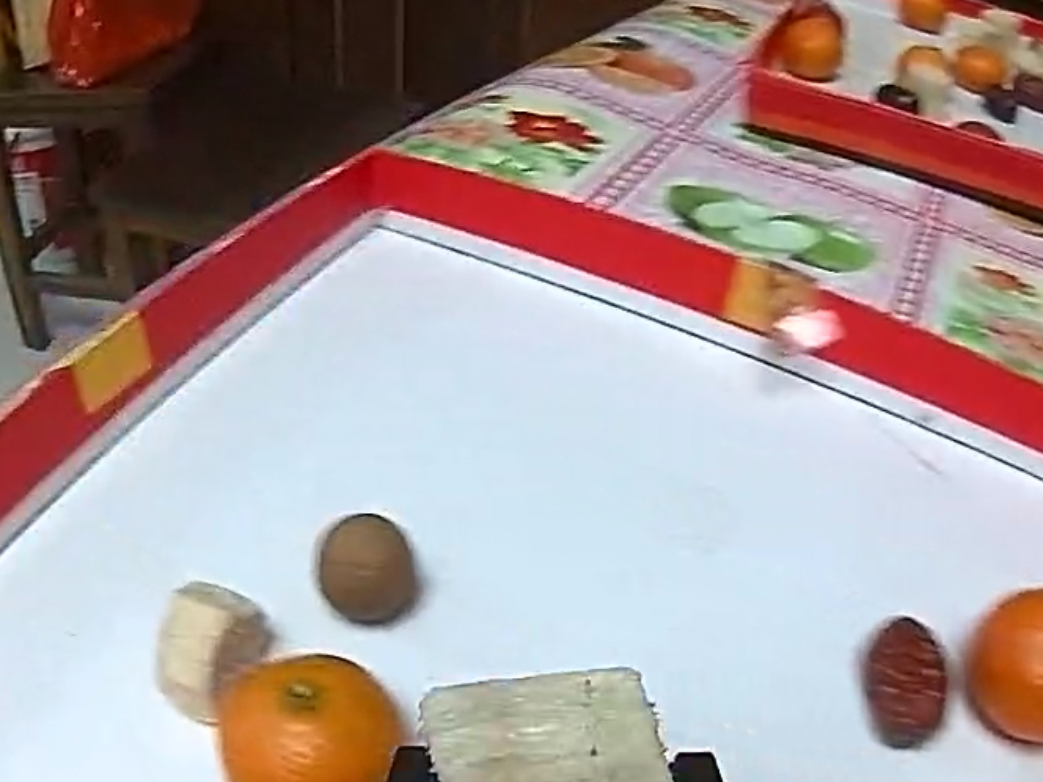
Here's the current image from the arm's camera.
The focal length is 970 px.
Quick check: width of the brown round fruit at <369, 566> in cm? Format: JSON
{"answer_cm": 2}
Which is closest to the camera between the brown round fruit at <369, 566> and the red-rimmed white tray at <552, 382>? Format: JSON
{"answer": "brown round fruit"}
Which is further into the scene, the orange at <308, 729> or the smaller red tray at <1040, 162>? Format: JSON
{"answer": "smaller red tray"}
